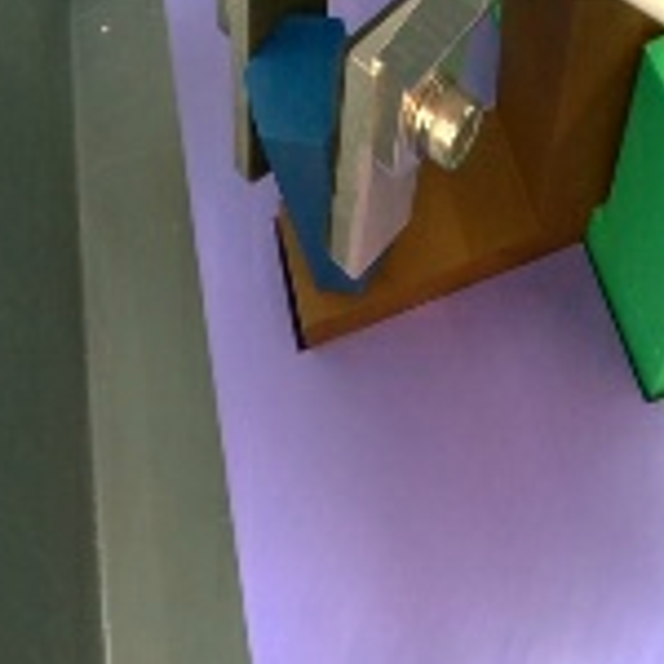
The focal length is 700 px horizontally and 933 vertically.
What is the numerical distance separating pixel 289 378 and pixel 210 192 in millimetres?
54

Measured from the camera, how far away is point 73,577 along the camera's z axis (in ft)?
0.707

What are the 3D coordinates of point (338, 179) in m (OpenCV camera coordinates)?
(0.001, -0.024, 0.143)

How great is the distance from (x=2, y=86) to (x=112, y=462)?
12.0 cm

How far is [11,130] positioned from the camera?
257 mm

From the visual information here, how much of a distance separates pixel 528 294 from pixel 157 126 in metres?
0.178

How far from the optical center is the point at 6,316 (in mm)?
225

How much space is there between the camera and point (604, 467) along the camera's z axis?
0.522 ft

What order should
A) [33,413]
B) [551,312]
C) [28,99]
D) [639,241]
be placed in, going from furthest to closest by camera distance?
1. [28,99]
2. [33,413]
3. [551,312]
4. [639,241]

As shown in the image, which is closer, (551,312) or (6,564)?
(551,312)

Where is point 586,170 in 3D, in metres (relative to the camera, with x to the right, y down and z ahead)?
(0.056, -0.027, 0.158)

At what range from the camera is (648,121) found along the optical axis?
13.5 centimetres

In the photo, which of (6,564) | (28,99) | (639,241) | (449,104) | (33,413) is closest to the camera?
(449,104)

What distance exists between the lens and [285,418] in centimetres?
17.5

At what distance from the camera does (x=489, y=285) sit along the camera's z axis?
0.585 feet

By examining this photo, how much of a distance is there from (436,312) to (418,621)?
57 mm

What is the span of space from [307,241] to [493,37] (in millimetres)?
80

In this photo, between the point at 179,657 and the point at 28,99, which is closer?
the point at 179,657

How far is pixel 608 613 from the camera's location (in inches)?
5.85

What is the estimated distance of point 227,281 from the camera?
0.192 meters

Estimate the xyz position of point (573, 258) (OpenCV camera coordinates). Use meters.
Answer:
(0.060, -0.014, 0.177)

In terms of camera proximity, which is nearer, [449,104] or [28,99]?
[449,104]

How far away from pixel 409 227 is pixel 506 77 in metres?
0.036
